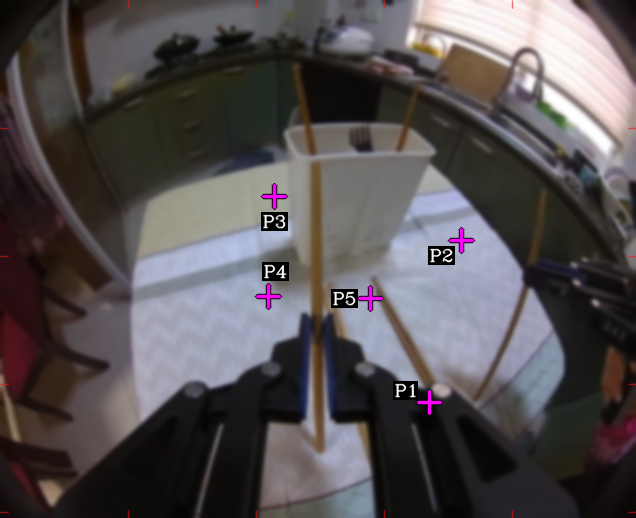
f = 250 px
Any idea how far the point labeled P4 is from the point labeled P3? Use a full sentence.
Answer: The direct distance between the point labeled P4 and the point labeled P3 works out to 0.175 meters.
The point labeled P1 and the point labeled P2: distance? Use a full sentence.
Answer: Taking depth into account, the point labeled P1 and the point labeled P2 are 0.362 meters apart.
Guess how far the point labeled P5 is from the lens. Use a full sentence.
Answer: Judging by eye, the point labeled P5 is 0.285 meters from the camera.
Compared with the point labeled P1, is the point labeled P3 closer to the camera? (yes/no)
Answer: no
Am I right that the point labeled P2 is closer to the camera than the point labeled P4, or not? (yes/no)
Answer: no
